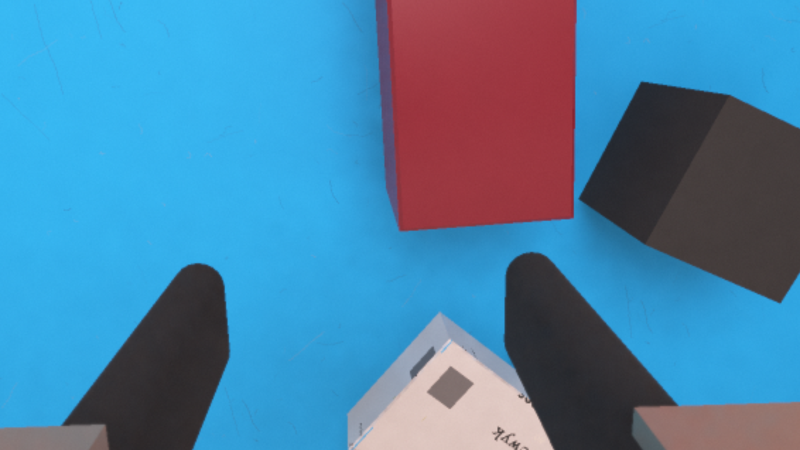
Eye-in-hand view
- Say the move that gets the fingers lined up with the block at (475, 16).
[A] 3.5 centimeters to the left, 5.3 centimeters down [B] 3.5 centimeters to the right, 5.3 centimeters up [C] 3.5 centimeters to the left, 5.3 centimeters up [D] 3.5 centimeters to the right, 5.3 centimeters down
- [B]
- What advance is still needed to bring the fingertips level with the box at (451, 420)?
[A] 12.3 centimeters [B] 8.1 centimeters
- [A]
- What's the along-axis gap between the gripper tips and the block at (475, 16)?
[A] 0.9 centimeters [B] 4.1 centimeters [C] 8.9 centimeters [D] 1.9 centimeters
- [C]
